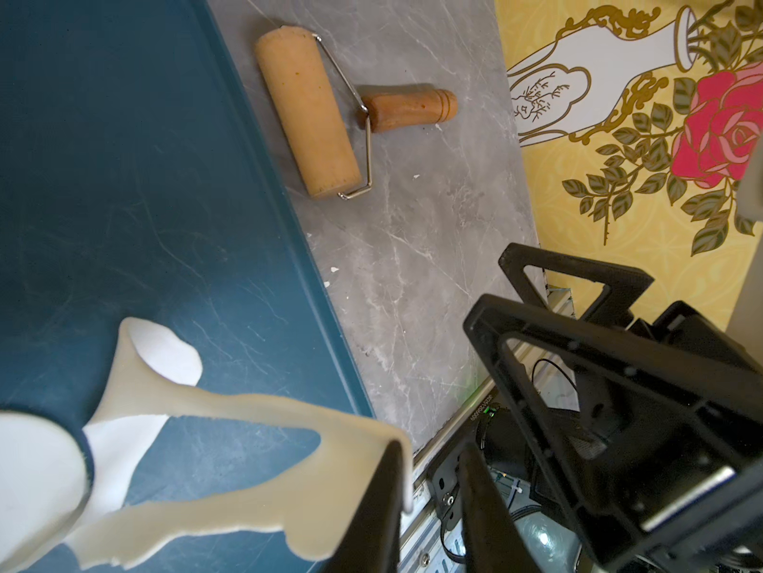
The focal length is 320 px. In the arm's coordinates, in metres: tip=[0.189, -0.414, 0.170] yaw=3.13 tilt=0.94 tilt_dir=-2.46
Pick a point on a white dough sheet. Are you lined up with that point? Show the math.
White dough sheet: pixel (140, 410)
Where the gripper would land if lowered straight down: (250, 375)
Offset right in the image ~ -0.053 m
Offset up in the image ~ -0.008 m
Image right, in the arm's axes = (cos(yaw), sin(yaw)) = (cos(3.13), sin(3.13)) = (-1.000, 0.012)
Image up, in the arm's axes = (-sin(yaw), cos(yaw)) = (-0.012, -1.000)
Move = offset right * image right + offset up * image up = -0.053 * (-1.000, 0.012) + (-0.008) * (-0.012, -1.000) = (0.053, 0.007) m
Goal = tip + move = (0.189, -0.414) + (0.053, 0.007) = (0.242, -0.407) m
Distance to move = sqrt(0.053**2 + 0.007**2) = 0.053 m
Lined up (within 0.02 m)? 0.053 >= 0.02, so no
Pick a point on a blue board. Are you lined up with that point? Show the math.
Blue board: pixel (130, 213)
Where the gripper would land if lowered straight down: (250, 375)
Offset right in the image ~ -0.061 m
Offset up in the image ~ 0.087 m
Image right, in the arm's axes = (cos(yaw), sin(yaw)) = (cos(3.13), sin(3.13)) = (-1.000, 0.012)
Image up, in the arm's axes = (-sin(yaw), cos(yaw)) = (-0.012, -1.000)
Move = offset right * image right + offset up * image up = -0.061 * (-1.000, 0.012) + 0.087 * (-0.012, -1.000) = (0.060, -0.088) m
Goal = tip + move = (0.189, -0.414) + (0.060, -0.088) = (0.249, -0.502) m
Distance to move = sqrt(0.060**2 + (-0.088)**2) = 0.107 m
Lined up (within 0.02 m)? 0.107 >= 0.02, so no
